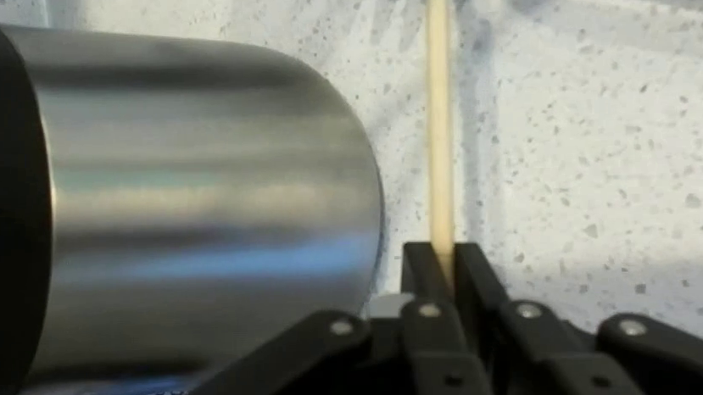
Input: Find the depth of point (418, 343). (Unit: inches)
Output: About 5 inches
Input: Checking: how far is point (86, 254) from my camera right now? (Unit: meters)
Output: About 0.18 meters
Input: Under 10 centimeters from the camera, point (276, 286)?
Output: No
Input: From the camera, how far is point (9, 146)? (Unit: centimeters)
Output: About 16 centimeters
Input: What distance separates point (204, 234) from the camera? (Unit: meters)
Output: About 0.21 meters
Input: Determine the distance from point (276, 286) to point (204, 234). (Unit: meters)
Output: About 0.04 meters
